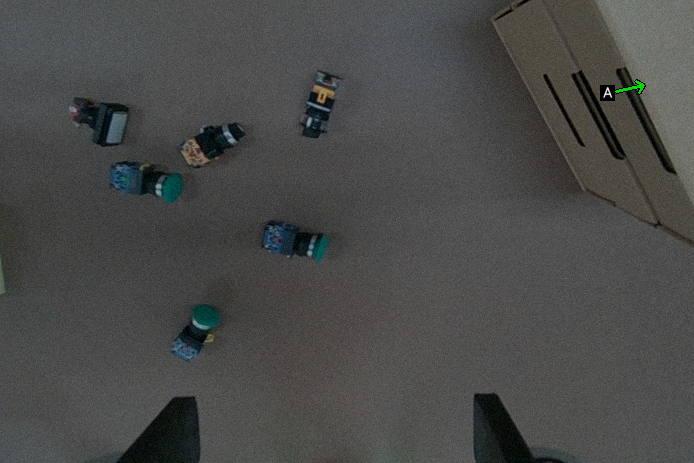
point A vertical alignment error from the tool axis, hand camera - 14.1 centimetres up.
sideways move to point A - 19.9 centimetres right.
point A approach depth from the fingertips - 16.6 centimetres.
